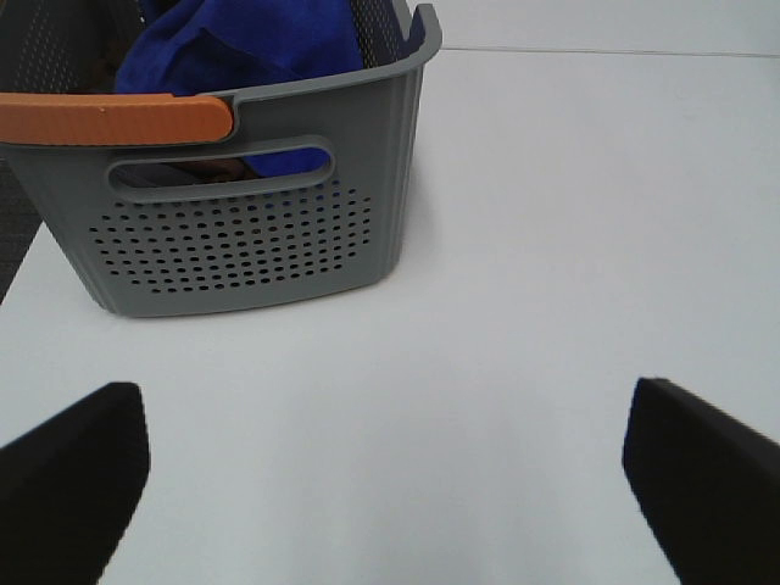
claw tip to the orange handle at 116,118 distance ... 0.239 metres.
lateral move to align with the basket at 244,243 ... Left 0.088 metres.
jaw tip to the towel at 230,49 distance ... 0.405 metres.
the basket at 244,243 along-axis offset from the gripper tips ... 0.266 metres.
